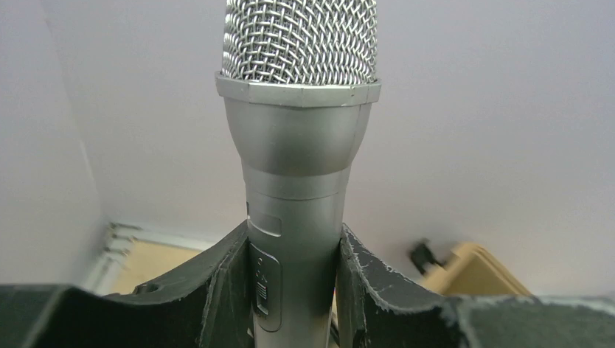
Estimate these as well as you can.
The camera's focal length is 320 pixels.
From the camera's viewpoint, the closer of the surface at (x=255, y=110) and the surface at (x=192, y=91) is the surface at (x=255, y=110).
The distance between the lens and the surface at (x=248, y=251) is 4.4 in.
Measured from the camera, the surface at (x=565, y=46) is 13.7 in away.
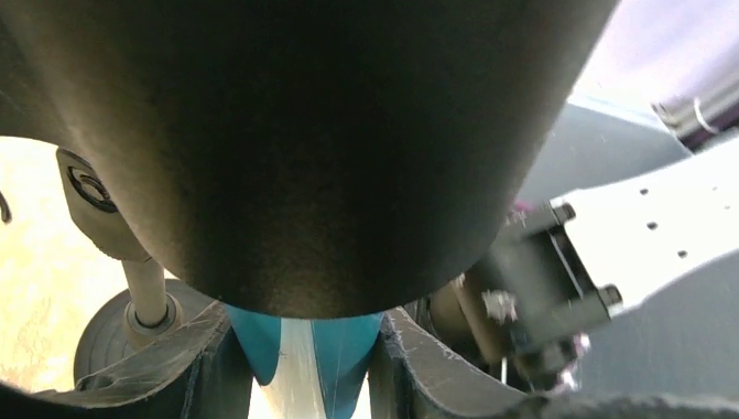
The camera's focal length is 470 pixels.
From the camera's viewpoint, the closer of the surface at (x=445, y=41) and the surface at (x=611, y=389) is the surface at (x=445, y=41).
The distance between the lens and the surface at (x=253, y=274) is 2.3 in.
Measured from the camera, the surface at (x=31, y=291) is 12.1 in away.
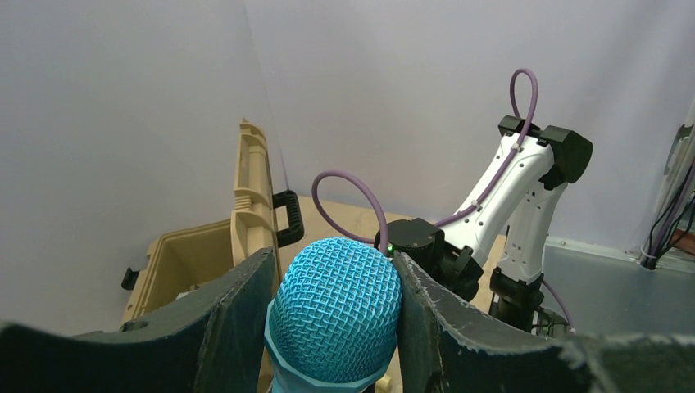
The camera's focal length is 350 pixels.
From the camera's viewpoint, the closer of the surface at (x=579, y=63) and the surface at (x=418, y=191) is the surface at (x=579, y=63).
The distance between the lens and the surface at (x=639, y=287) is 29.4 in.
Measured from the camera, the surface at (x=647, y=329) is 26.3 in away.
